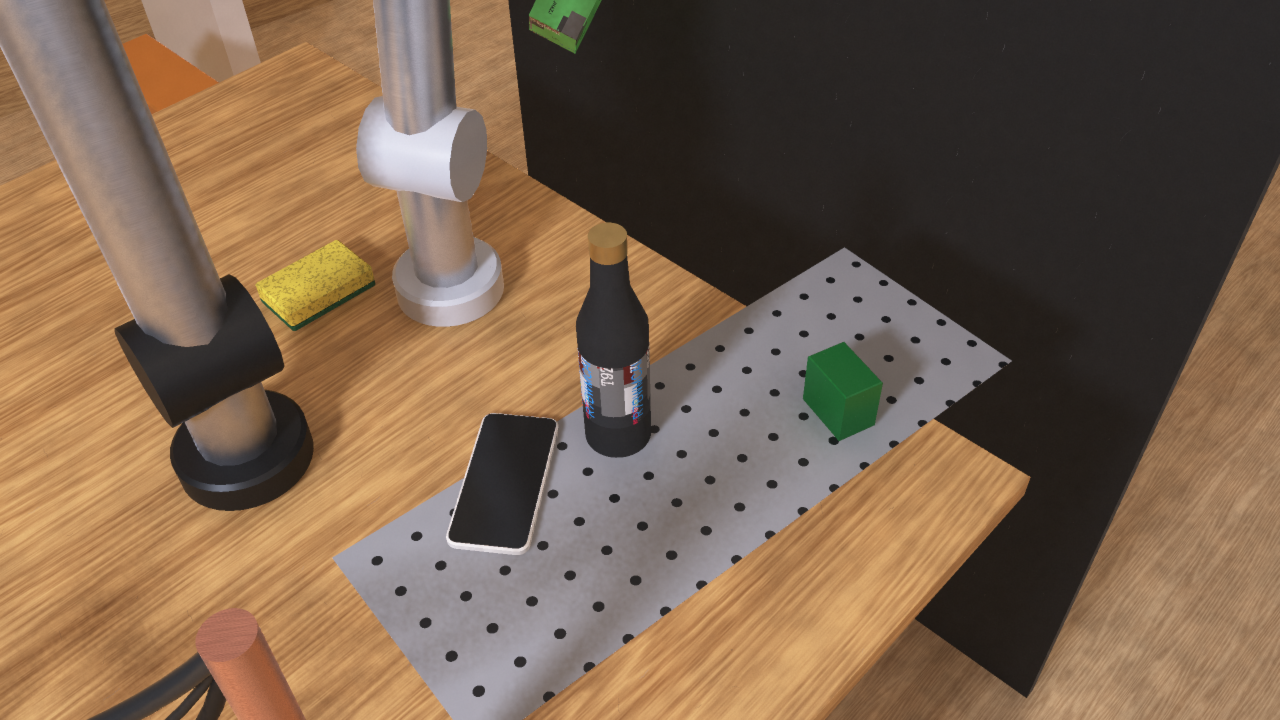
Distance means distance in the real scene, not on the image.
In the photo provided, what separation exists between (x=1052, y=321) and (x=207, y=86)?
1662 mm

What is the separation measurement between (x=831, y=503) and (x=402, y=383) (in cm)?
41.6

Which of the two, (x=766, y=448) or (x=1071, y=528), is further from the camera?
(x=1071, y=528)

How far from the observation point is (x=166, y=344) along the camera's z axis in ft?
2.83

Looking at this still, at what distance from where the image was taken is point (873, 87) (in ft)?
4.41

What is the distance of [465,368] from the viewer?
1089 millimetres

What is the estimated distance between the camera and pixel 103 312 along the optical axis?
1.16 metres

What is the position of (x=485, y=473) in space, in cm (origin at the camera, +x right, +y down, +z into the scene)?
(-13.5, 9.9, 98.8)

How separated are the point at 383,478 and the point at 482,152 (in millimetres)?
313

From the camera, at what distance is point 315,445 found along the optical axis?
3.365ft

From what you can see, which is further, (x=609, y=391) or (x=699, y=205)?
(x=699, y=205)

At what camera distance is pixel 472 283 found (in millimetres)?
1121

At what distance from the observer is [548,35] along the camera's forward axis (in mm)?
1384

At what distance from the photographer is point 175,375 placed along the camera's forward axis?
86.4 cm

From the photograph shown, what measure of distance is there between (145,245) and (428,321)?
34.9 cm

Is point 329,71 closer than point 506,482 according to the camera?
No

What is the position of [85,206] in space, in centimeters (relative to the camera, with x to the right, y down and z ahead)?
(-38.5, -10.7, 78.6)
